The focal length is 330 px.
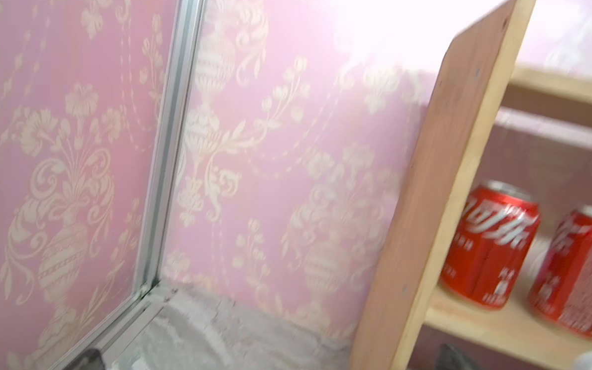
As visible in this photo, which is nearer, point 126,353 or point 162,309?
point 126,353

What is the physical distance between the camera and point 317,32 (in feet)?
1.773

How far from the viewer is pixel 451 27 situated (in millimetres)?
515

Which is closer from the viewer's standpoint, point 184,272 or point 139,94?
point 139,94

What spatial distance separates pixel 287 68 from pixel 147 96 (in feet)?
0.758

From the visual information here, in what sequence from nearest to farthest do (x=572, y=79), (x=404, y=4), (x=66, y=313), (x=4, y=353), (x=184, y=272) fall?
(x=572, y=79) < (x=4, y=353) < (x=66, y=313) < (x=404, y=4) < (x=184, y=272)

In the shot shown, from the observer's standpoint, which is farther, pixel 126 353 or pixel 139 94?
pixel 139 94

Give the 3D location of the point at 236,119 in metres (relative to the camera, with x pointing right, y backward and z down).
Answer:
(-0.106, -0.582, -0.109)

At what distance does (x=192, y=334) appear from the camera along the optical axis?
1.693ft

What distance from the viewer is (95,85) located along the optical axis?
396 millimetres

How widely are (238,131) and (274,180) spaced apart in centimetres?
10.3

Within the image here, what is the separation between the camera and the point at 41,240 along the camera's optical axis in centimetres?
37.0

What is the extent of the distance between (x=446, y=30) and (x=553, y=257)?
1.074ft

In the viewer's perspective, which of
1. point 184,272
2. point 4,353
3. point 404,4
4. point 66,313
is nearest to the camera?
point 4,353

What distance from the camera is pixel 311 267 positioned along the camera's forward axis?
0.614 metres

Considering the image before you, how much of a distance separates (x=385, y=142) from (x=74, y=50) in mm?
449

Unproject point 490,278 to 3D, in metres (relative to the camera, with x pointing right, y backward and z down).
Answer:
(0.190, -0.350, 0.085)

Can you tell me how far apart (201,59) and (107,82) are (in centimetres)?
19.4

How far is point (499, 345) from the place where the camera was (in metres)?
0.333

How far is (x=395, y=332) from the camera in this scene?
1.189ft

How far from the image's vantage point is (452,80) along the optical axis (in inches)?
15.62

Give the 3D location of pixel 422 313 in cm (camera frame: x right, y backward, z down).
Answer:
(11.9, -33.7, 11.5)

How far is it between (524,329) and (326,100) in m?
0.377
